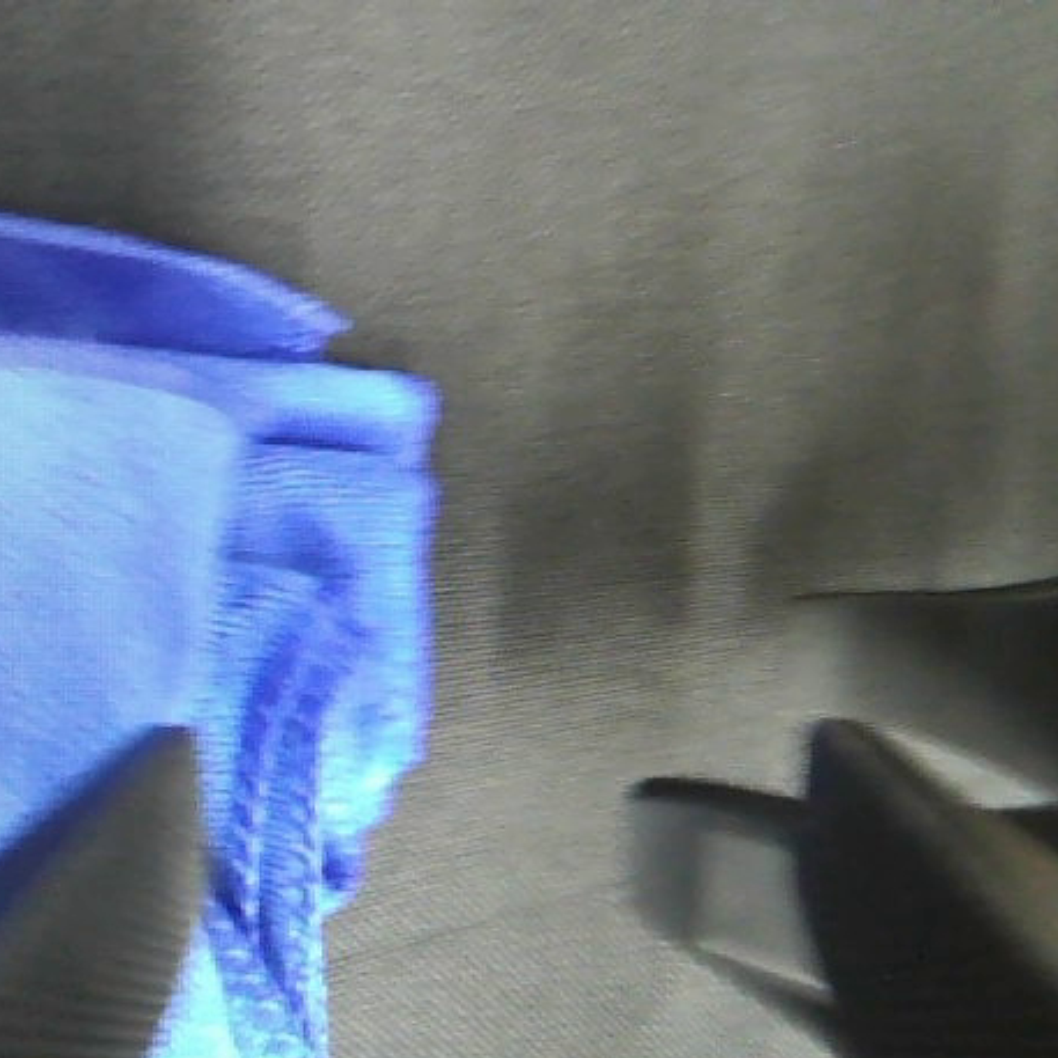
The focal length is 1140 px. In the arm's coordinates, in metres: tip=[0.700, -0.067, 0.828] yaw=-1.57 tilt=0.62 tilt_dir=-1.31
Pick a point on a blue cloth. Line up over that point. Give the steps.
Blue cloth: pixel (84, 503)
Spot straight below the gripper: (186, 597)
Error right in the picture ≈ -0.015 m
Error up in the picture ≈ 0.018 m
Picture right, in the arm's axes = (cos(yaw), sin(yaw)) = (cos(-1.57), sin(-1.57)) = (0.001, -1.000)
Picture up, in the arm's axes = (-sin(yaw), cos(yaw)) = (1.000, 0.001)
Move = error right · picture right + error up · picture up = -0.015 · (0.001, -1.000) + 0.018 · (1.000, 0.001) = (0.018, 0.015) m
Target = tip + move = (0.700, -0.067) + (0.018, 0.015) = (0.718, -0.052) m
Distance to move = √(0.018² + 0.015²) = 0.023 m
Lined up already (within 0.02 m)? 0.023 ≥ 0.02, so no
